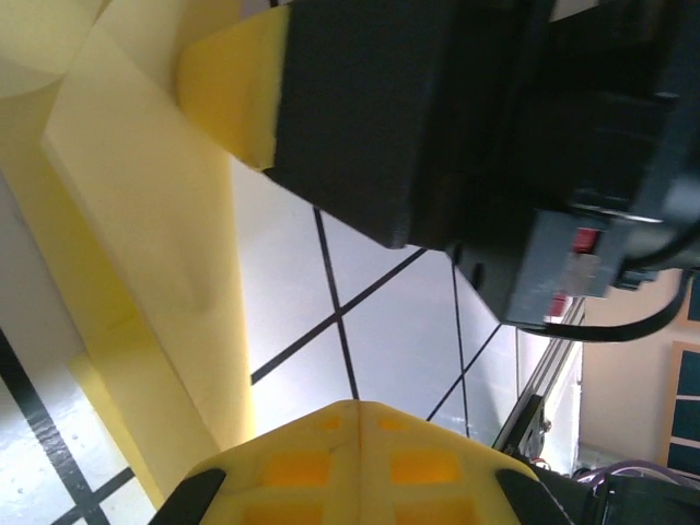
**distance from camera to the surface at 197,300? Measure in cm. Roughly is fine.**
about 12 cm

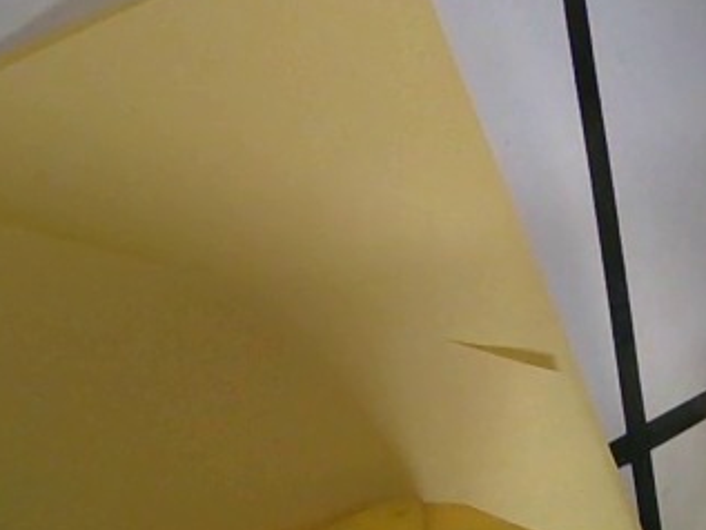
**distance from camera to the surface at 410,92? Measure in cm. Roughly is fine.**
about 9 cm

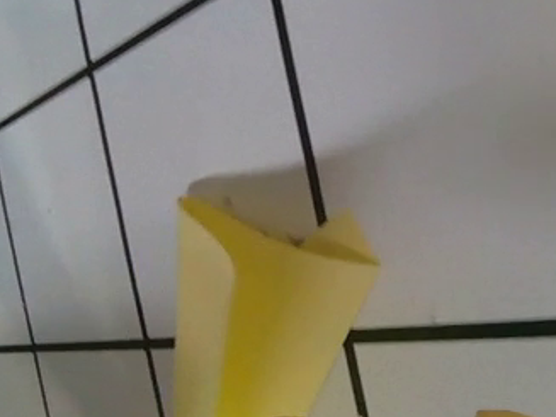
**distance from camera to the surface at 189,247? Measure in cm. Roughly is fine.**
about 20 cm

